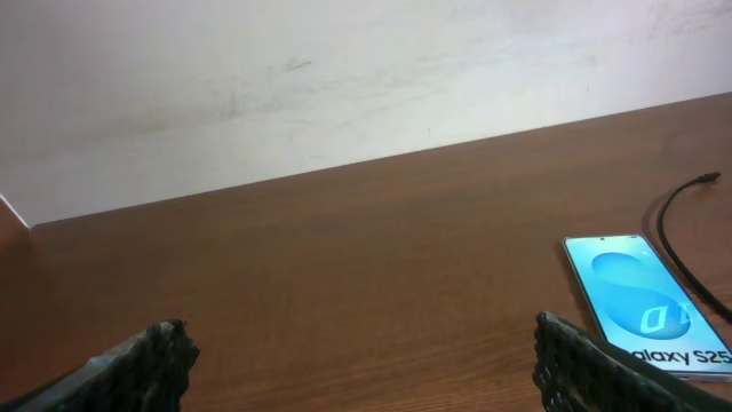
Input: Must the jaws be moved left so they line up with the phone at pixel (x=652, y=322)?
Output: No.
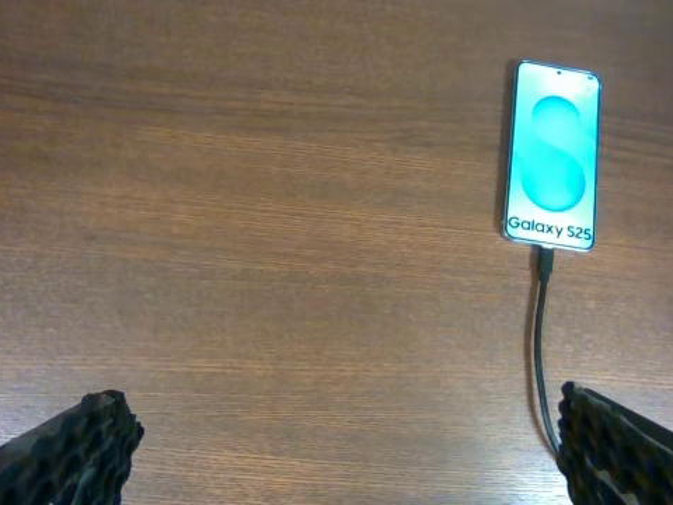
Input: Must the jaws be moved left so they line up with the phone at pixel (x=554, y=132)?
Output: No.
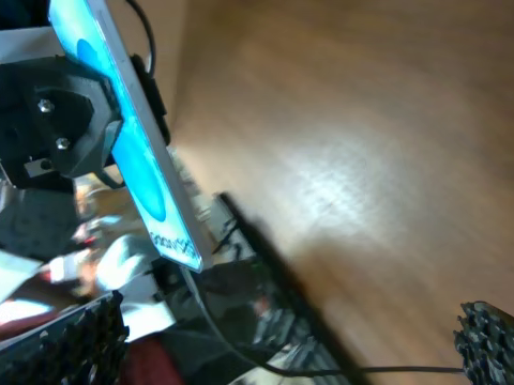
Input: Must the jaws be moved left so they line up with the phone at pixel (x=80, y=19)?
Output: Yes.
